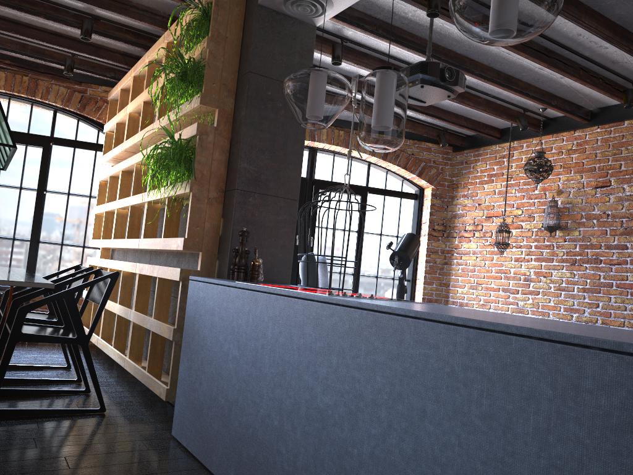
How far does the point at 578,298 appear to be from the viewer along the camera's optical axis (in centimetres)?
510

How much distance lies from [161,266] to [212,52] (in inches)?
50.9

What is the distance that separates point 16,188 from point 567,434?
574 cm

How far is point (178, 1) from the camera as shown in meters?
3.60

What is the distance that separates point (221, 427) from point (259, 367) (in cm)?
42

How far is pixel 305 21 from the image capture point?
3.28 m

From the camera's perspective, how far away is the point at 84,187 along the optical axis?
40.3 m

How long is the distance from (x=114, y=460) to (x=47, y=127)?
42094mm

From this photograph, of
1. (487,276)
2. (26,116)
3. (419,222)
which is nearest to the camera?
(487,276)

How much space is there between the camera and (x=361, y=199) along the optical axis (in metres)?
6.63

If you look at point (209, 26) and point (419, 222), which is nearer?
point (209, 26)

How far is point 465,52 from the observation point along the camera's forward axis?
13.8ft

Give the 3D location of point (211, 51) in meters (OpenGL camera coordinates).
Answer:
(-0.60, 1.08, -3.13)

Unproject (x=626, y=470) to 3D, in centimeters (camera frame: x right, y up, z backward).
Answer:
(54, -40, -95)

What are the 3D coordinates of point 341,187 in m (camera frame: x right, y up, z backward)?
(0.22, 0.48, -4.85)

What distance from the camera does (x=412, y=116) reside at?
5.93m

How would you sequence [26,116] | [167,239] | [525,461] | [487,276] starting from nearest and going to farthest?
[525,461], [167,239], [487,276], [26,116]

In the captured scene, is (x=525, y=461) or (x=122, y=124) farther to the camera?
(x=122, y=124)

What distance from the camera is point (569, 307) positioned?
5.17 m

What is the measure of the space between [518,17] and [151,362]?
2.76m

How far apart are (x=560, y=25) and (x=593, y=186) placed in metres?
1.98

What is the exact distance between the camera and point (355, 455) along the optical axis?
157cm

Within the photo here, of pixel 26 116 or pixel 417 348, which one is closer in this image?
pixel 417 348
